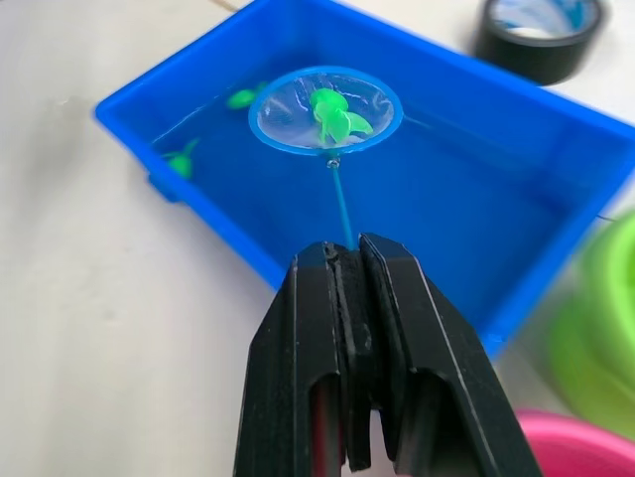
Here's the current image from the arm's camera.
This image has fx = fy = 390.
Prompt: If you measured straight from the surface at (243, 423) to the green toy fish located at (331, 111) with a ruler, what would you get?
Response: 174mm.

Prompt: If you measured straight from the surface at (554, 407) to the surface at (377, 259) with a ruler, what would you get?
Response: 189mm.

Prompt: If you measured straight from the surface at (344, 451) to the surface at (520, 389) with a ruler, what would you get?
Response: 187mm.

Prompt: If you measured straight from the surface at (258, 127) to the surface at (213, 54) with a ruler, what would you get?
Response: 138mm.

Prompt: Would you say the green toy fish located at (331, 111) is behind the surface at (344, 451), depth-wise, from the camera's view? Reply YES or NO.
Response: YES.

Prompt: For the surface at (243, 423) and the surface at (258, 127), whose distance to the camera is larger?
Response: The surface at (258, 127).

